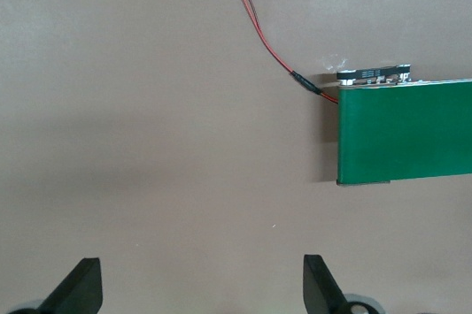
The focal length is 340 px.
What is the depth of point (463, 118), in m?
0.514
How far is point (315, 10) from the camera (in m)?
0.536
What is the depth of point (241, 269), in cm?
64.8
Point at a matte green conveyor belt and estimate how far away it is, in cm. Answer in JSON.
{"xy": [413, 130], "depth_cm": 51.7}
